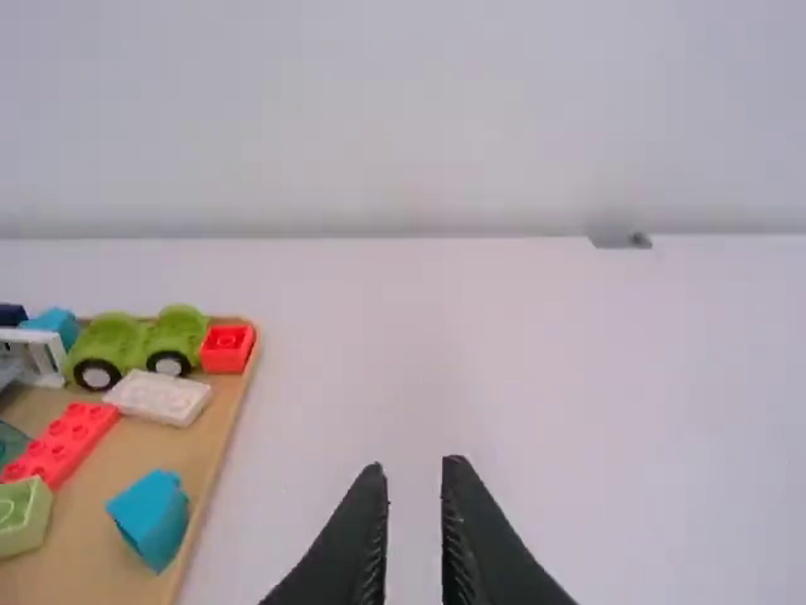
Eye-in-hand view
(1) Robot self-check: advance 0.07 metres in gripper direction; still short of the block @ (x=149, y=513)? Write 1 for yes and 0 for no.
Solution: 1
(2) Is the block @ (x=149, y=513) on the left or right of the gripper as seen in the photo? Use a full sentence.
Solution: With the gripper as reference, the block @ (x=149, y=513) sits to the left.
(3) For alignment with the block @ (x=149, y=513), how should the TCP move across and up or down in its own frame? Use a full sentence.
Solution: The sideways and vertical offset from the gripper's axis to the block @ (x=149, y=513) is 0.132 metres left and 0.126 metres down.
